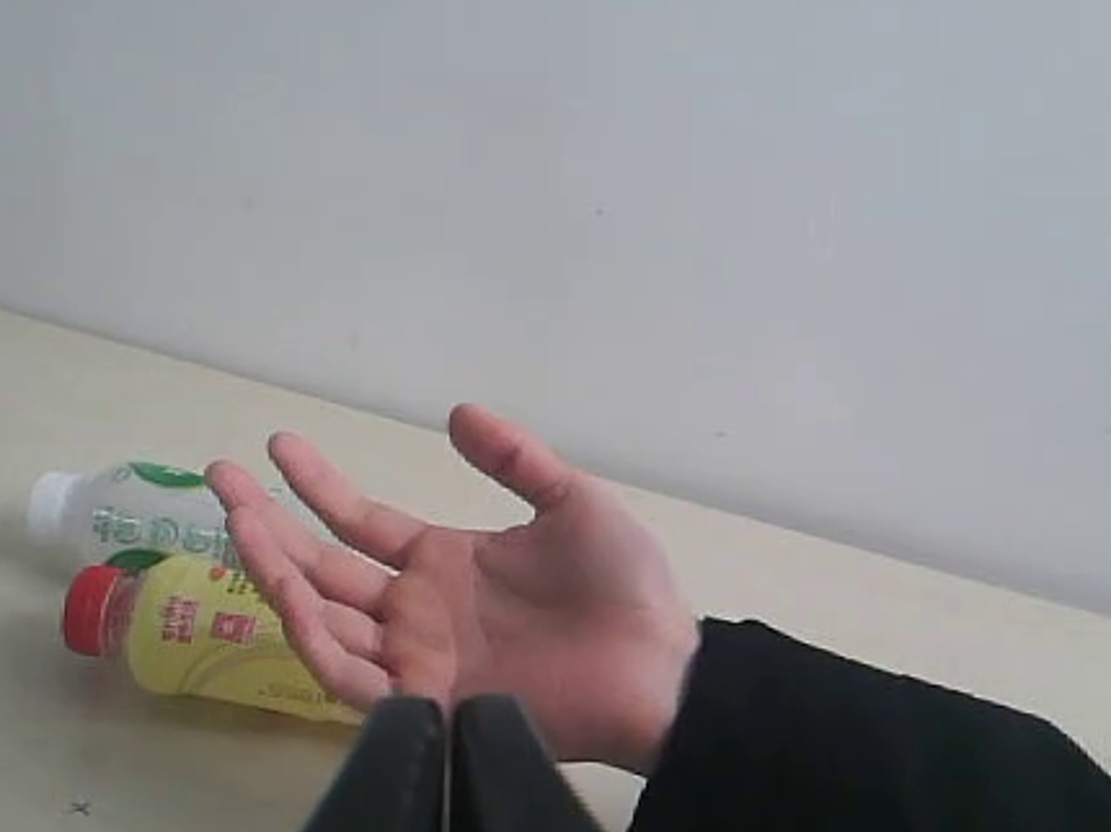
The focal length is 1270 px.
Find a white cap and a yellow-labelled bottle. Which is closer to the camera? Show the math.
White cap: at (45, 510), depth ≈ 64.1 cm
Yellow-labelled bottle: at (189, 621), depth ≈ 54.6 cm
Comparison: 54.6 < 64.1
Answer: yellow-labelled bottle
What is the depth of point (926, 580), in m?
0.716
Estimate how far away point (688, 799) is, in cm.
35.4
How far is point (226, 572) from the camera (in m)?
0.566
